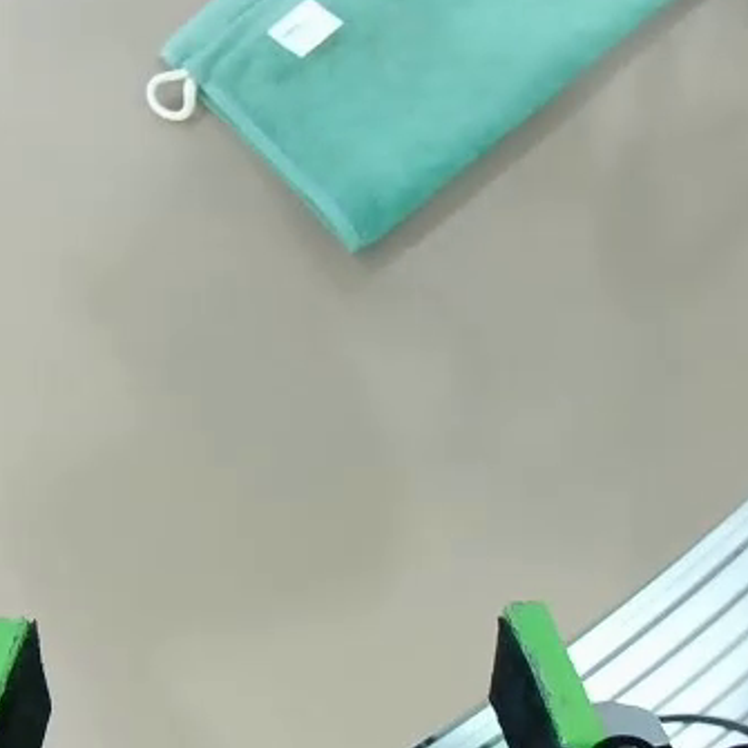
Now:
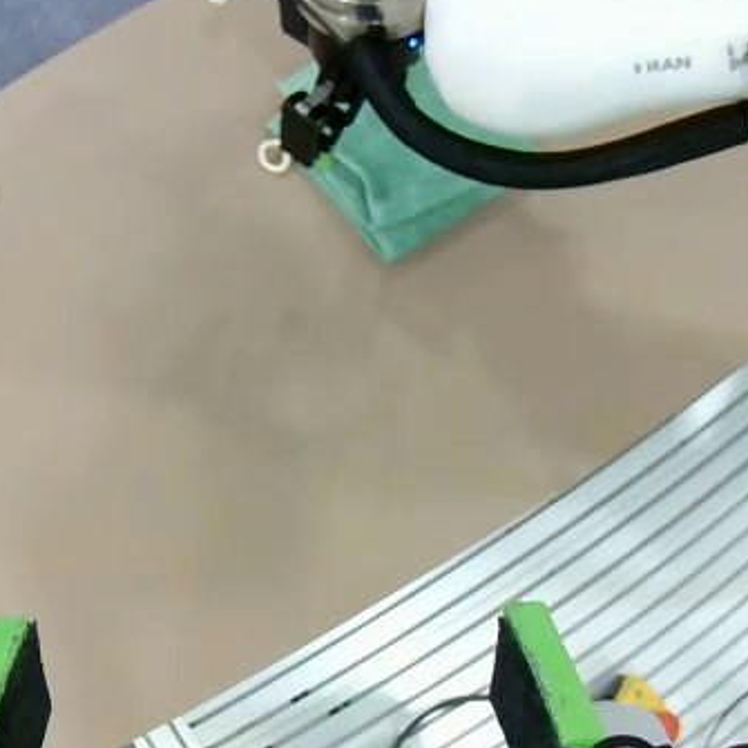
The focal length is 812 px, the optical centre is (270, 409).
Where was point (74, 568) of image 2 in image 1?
[97, 649]
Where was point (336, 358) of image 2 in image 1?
[445, 303]
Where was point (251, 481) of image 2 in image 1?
[337, 504]
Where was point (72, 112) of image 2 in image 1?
out of view
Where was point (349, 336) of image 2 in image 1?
[461, 266]
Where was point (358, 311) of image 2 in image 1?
[470, 227]
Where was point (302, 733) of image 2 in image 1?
out of view
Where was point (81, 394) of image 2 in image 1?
[69, 398]
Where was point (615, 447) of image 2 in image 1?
out of view
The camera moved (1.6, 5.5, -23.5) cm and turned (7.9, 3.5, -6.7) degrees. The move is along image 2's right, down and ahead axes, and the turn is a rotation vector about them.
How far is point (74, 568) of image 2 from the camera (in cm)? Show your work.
In image 1: (97, 649)
Lens distortion: too large to triangulate
Estimated depth ≈ 66.6 cm
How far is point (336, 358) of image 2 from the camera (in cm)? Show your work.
In image 1: (445, 303)
Lens distortion: small
Corrected for the turn = (445, 303) rotated by (-7.9, -3.5, 6.7) degrees = (397, 434)
Shift in y = 434 − 358 = 76 px
Pixels from centre = 434 − 409 = 25 px
Depth = (focal length × move down − pixels from centre × move ahead) / shift = (812 × 5.5 − 25 × (-23.5)) / 76 = (4466 − (-587.5)) / 76 = 5053.5 / 76 = 66.5 cm
